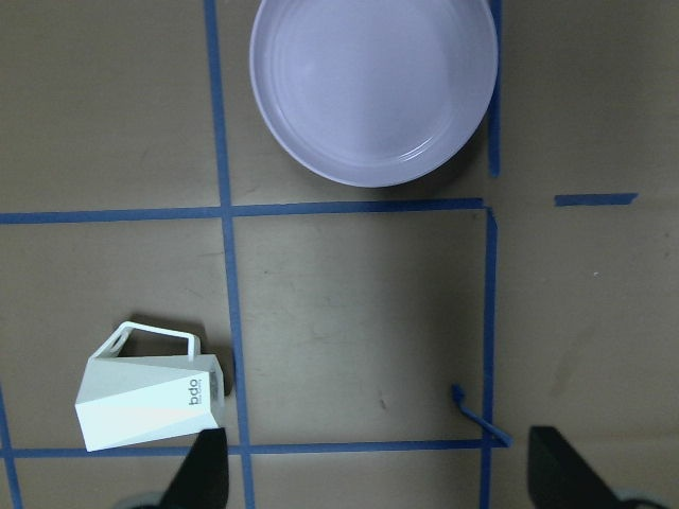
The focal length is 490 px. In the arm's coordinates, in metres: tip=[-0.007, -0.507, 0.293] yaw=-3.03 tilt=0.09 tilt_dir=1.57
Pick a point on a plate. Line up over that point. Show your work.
Plate: at (373, 89)
Going straight down, the gripper lands at: (358, 257)
Gap right in the image ≈ 0.012 m
Gap up in the image ≈ 0.147 m
Image right, in the arm's axes = (cos(yaw), sin(yaw)) = (cos(-3.03), sin(-3.03)) = (-0.994, -0.111)
Image up, in the arm's axes = (-sin(yaw), cos(yaw)) = (0.111, -0.994)
Move = gap right × image right + gap up × image up = 0.012 × (-0.994, -0.111) + 0.147 × (0.111, -0.994) = (0.004, -0.147) m
New position = tip + move = (-0.007, -0.507) + (0.004, -0.147) = (-0.003, -0.654) m
Distance to move = √(0.004² + (-0.147)²) = 0.147 m
Lined up already (within 0.02 m)? 0.147 ≥ 0.02, so no
